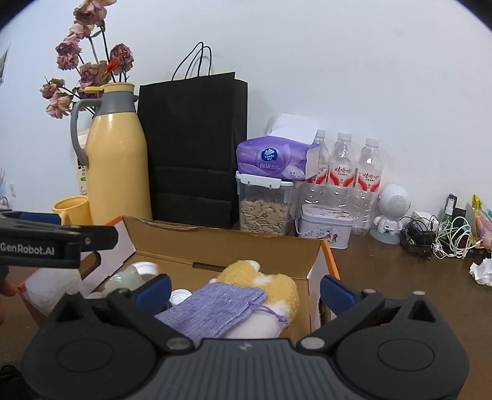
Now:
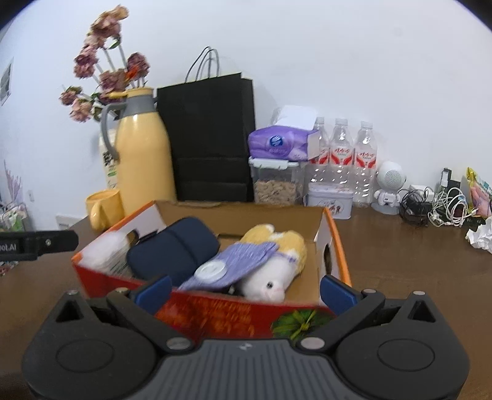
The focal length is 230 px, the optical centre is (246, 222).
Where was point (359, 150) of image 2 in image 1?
[361, 170]
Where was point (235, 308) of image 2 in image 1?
hidden
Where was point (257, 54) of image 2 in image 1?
[255, 54]
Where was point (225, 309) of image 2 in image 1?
hidden
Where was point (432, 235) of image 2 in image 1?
[434, 268]
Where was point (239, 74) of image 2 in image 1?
[232, 74]
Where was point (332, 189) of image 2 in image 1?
[330, 214]
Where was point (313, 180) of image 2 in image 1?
[307, 201]
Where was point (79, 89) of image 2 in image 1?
[61, 82]
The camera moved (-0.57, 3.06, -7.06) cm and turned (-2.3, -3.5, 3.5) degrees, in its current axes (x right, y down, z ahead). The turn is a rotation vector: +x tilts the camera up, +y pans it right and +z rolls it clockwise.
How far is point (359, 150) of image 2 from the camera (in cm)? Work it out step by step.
Match in image 1: (361, 170)
Lens distortion: too large to triangulate
Depth: about 50.1 cm
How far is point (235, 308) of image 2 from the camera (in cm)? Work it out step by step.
Match in image 1: hidden, so can't triangulate
Depth: about 19.2 cm
